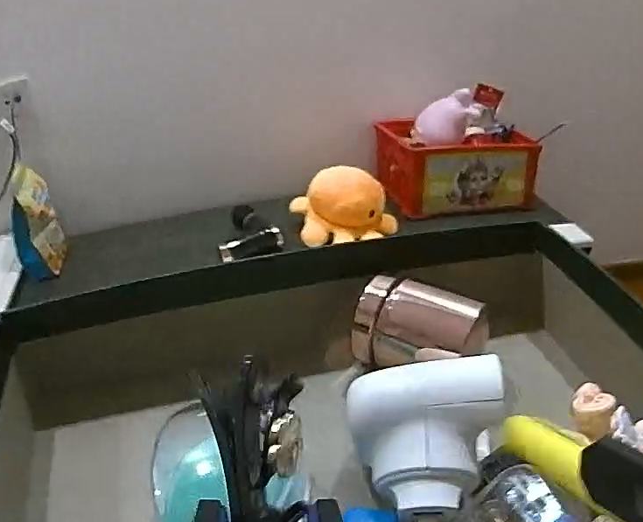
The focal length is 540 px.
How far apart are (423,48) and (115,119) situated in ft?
2.280

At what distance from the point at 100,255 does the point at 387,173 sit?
644 mm

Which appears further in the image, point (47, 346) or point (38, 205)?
point (38, 205)

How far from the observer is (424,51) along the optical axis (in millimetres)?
1176

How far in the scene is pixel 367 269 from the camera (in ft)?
0.840

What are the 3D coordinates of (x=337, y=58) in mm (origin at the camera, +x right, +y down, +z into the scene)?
(43, -451, 1135)

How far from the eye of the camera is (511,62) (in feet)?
4.067

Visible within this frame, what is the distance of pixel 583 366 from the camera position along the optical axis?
24.4cm

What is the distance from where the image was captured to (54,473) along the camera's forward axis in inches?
7.77

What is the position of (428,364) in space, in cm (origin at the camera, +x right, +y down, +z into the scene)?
(3.7, 3.4, 18.0)

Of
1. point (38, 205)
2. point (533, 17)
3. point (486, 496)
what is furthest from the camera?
point (533, 17)

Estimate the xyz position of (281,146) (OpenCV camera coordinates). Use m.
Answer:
(-0.085, -0.259, 1.193)

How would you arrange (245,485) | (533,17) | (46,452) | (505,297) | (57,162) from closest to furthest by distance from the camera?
(245,485) < (46,452) < (505,297) < (57,162) < (533,17)

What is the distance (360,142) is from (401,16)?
0.318 meters

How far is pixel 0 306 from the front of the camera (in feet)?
2.722

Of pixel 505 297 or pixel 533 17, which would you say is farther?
pixel 533 17

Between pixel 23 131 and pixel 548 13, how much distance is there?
4.153 feet

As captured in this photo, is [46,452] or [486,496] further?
[46,452]

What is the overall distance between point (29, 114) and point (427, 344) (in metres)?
1.071

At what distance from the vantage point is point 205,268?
23.7cm

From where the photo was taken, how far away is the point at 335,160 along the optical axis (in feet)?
4.083

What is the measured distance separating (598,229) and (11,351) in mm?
1700

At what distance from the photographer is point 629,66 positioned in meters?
1.320
